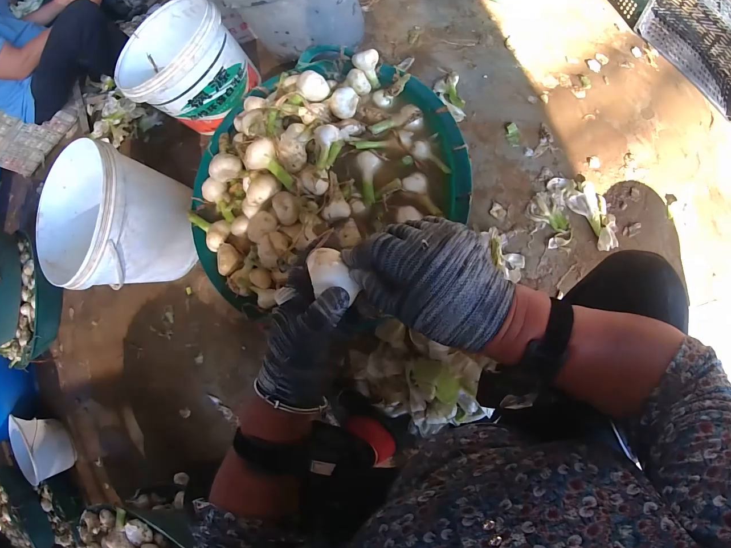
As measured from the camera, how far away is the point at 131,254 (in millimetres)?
587

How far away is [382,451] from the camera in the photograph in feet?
1.937

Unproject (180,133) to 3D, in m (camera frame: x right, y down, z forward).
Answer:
(-0.542, -0.410, 0.864)

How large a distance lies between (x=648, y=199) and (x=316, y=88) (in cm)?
77.8

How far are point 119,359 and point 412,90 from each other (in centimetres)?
109.6

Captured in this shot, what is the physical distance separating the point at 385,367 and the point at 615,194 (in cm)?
64.0

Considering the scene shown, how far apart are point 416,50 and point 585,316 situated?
2.631 ft

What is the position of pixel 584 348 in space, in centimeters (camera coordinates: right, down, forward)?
(16.8, 5.8, 22.7)

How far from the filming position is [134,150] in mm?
901

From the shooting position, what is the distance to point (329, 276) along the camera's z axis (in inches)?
11.22

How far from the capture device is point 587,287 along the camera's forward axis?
362mm

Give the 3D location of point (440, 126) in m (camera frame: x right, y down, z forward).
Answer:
(0.133, -0.264, 0.580)

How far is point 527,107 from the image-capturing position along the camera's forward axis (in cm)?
68.6

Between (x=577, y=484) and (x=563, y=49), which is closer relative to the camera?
(x=577, y=484)

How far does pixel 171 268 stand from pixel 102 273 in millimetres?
212

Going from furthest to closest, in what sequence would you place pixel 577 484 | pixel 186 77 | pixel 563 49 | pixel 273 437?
pixel 563 49, pixel 186 77, pixel 273 437, pixel 577 484

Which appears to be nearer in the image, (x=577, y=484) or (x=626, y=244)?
(x=577, y=484)

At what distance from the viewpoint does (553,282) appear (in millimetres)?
666

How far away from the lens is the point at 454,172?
0.561 metres

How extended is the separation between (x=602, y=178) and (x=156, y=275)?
1055mm

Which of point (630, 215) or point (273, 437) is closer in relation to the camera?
point (273, 437)

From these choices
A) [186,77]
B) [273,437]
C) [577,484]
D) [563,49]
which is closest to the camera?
[577,484]

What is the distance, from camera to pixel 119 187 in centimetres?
50.5
